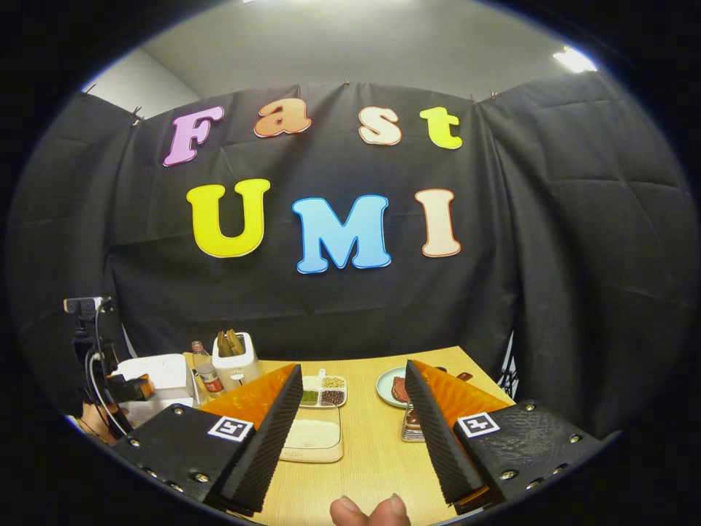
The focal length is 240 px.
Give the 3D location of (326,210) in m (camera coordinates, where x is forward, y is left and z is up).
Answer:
(0.829, 0.086, 0.218)

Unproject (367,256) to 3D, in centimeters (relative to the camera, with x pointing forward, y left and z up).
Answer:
(87.3, -6.4, 2.6)

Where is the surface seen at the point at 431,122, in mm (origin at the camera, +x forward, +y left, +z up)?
(890, -383, 768)

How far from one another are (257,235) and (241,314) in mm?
338

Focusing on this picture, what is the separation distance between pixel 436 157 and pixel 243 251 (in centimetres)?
91.2

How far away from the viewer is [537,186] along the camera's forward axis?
27.18 inches

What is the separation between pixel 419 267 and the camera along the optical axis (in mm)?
905

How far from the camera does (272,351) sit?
0.830 meters

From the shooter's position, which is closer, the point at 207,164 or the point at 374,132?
the point at 207,164

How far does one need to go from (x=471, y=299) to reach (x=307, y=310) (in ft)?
2.262

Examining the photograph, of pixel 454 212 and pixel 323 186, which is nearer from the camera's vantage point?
pixel 323 186

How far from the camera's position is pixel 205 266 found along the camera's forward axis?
0.751 m

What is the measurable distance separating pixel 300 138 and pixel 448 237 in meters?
0.749

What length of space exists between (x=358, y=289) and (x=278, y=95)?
40.03 inches

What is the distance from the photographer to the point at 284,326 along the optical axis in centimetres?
83.3

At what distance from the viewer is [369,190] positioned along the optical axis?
855 mm

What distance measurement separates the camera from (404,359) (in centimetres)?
74.0

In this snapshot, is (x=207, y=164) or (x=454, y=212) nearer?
(x=207, y=164)

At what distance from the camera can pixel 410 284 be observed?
35.56 inches

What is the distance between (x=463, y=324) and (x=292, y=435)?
0.839 m

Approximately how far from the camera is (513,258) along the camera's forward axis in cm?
84.8
